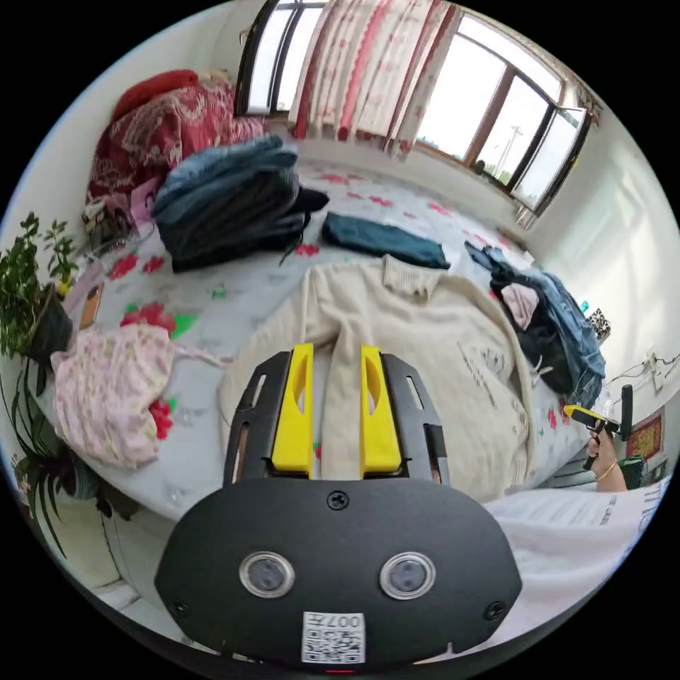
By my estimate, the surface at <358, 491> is 4.8 cm from the camera.
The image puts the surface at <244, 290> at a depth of 40.4 cm.
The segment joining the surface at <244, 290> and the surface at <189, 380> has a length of 22.7 cm.
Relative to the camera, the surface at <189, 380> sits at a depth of 27.9 cm.
